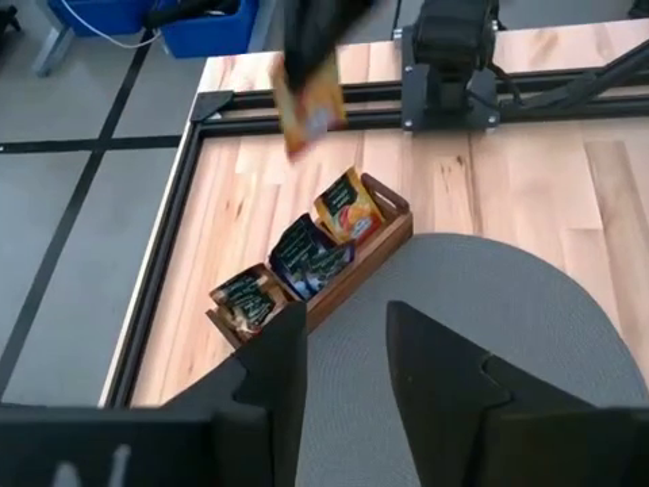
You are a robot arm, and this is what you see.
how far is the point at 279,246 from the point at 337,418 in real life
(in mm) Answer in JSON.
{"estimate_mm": 187}

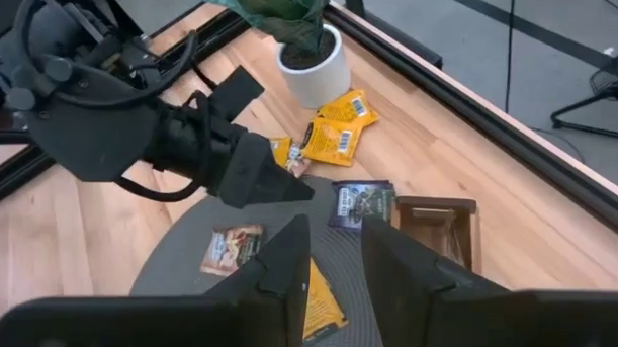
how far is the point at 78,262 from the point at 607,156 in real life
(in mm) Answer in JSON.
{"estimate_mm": 1495}

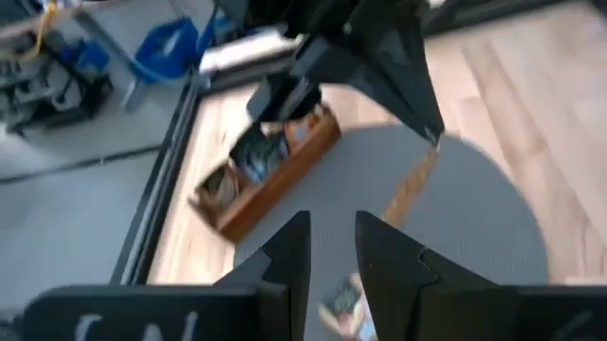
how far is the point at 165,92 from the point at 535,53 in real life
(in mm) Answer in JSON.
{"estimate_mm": 2581}

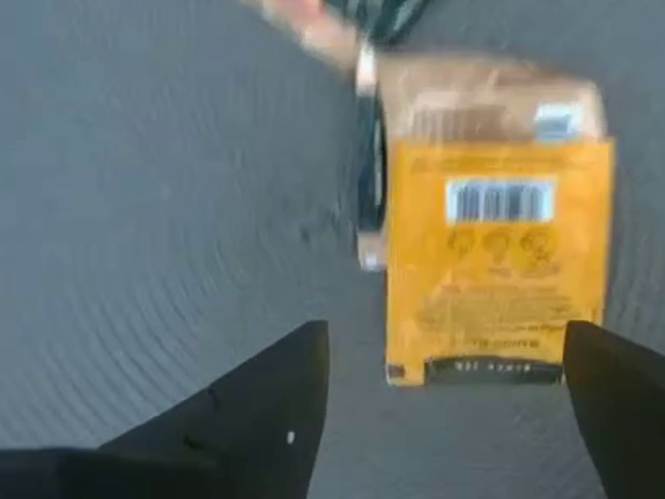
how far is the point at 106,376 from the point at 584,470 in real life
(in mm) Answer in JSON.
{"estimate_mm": 159}

